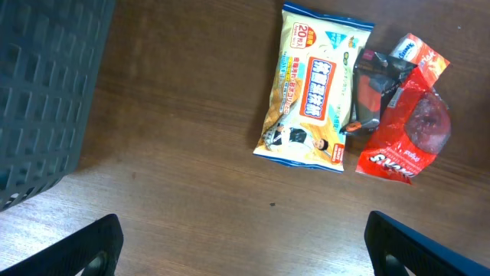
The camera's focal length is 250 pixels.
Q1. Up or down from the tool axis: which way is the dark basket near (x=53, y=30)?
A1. Up

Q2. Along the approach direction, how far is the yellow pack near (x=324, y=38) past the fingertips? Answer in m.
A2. 0.308 meters

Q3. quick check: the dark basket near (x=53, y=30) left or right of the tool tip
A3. Left

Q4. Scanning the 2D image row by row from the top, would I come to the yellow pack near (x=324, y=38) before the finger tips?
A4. Yes

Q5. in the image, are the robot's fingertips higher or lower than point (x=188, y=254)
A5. Higher

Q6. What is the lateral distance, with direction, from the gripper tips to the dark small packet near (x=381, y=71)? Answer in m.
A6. 0.197 meters right

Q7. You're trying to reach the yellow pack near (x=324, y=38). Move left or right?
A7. Right

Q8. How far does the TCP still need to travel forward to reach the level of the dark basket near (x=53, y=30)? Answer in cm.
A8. 20.1 centimeters

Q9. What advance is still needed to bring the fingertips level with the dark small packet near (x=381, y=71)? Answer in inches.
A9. 11.6 inches

